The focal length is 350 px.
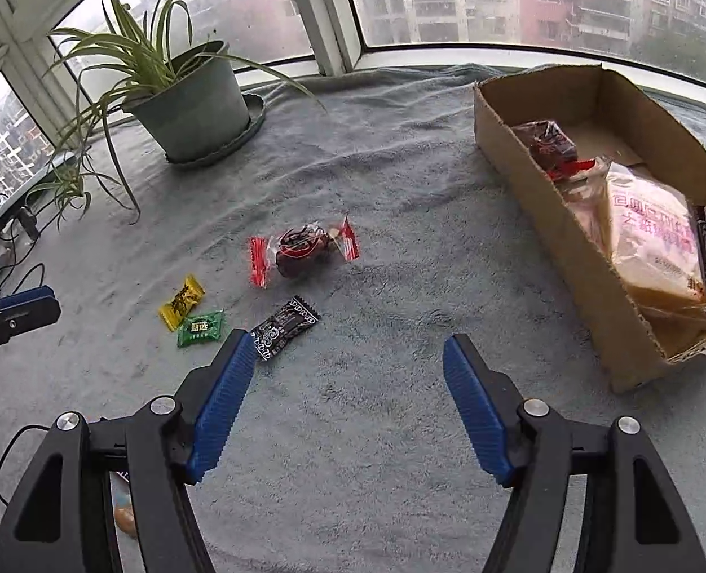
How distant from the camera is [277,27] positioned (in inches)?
15.31

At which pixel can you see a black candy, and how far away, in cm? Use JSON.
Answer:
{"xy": [285, 327], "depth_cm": 23.0}

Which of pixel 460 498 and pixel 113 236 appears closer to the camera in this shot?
pixel 460 498

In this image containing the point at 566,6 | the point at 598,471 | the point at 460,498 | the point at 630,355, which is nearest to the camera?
the point at 598,471

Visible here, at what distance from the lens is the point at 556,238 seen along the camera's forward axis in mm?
191

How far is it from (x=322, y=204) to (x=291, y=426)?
0.181m

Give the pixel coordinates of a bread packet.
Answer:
[652,231]

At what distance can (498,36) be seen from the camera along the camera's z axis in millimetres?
327

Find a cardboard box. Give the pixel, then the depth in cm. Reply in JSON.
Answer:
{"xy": [530, 174], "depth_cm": 19.6}

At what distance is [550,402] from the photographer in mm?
172

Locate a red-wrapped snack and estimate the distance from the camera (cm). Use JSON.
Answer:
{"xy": [302, 248], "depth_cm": 23.5}

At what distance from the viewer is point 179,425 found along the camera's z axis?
70mm

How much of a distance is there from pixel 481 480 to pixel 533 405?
119 mm

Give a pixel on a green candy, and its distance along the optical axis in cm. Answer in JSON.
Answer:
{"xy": [202, 328], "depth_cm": 25.0}

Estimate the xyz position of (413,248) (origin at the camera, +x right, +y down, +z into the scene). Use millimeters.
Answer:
(43, -27, 247)

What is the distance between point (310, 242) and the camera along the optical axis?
234 millimetres

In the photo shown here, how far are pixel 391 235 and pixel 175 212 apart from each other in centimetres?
24.4

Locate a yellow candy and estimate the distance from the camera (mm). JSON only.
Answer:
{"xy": [182, 302], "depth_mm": 264}

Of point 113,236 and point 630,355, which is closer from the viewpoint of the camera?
point 630,355

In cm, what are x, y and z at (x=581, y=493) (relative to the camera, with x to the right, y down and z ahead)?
(12.7, 12.1, 13.9)

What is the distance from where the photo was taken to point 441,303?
0.221 meters

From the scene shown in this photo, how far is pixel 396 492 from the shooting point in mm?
170

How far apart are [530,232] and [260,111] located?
0.355 m
